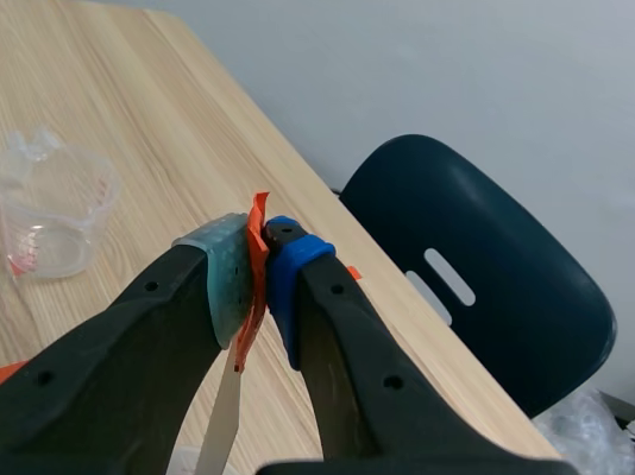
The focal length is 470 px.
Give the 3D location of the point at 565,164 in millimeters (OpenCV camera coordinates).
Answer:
(579, -172, 1095)

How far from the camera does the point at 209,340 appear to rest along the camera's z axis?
105 millimetres

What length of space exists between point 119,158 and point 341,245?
0.281m

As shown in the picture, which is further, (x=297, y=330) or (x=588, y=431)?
(x=588, y=431)

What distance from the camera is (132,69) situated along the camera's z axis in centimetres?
67.2

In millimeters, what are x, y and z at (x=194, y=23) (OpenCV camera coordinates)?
(-288, -502, 1059)

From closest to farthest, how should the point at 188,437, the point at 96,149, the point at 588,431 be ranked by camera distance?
the point at 188,437, the point at 96,149, the point at 588,431

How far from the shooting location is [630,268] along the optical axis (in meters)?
1.235

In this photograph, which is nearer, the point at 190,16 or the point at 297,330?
the point at 297,330

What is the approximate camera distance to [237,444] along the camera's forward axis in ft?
1.169

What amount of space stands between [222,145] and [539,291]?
0.463 m

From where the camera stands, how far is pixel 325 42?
1035 mm

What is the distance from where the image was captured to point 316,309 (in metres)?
0.087

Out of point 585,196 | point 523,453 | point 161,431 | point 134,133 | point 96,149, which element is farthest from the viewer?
point 585,196

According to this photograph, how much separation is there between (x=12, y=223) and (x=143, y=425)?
13.67 inches

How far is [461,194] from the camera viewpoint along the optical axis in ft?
2.296

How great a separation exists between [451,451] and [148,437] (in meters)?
0.052

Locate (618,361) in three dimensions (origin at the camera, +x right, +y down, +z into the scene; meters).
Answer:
(0.917, 0.378, 1.442)

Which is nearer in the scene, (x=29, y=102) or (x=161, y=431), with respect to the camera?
(x=161, y=431)

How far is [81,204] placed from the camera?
17.87 inches

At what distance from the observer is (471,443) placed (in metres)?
0.057

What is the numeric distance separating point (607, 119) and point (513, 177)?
0.748 feet

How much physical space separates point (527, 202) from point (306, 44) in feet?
2.184
